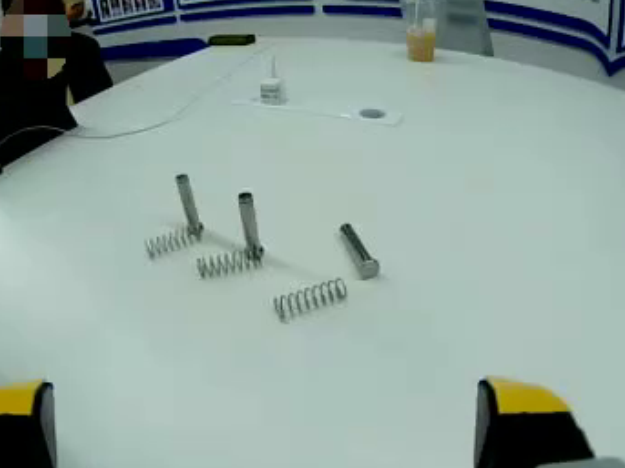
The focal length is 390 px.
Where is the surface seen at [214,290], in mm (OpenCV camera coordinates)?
(-76, 45, 290)

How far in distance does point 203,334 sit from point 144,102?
1.993ft

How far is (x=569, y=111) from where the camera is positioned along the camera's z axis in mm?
582

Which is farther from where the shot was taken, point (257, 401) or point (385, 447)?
point (257, 401)

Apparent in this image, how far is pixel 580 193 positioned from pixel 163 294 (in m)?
0.456

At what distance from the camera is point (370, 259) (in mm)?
294

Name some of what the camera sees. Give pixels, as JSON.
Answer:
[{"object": "seated person", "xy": [33, 48]}]

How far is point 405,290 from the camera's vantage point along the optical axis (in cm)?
28.2

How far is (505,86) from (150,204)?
713 millimetres

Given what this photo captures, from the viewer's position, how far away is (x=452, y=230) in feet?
1.098

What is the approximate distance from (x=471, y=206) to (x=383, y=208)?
3.59 inches

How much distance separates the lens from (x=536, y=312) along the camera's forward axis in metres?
0.253

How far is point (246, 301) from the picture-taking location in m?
0.281

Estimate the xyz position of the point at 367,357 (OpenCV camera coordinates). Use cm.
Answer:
(3.7, 8.0, 23.9)

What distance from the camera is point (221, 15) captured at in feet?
8.036

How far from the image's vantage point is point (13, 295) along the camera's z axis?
0.277m

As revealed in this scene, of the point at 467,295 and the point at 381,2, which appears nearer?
the point at 467,295

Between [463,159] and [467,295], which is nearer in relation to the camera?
[467,295]
